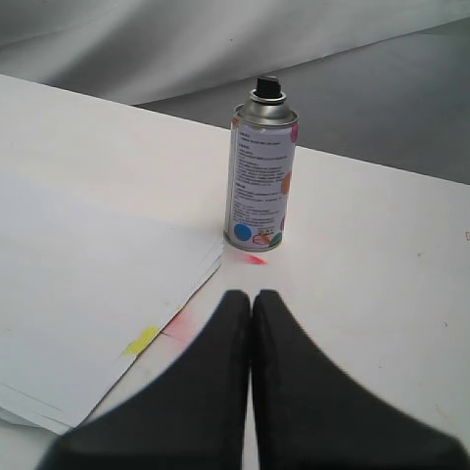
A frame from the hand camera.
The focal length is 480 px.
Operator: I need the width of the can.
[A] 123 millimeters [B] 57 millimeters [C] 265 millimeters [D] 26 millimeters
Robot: [B] 57 millimeters
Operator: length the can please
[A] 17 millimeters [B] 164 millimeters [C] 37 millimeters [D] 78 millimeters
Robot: [B] 164 millimeters
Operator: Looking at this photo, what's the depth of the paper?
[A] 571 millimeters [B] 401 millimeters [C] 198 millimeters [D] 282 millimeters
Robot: [B] 401 millimeters
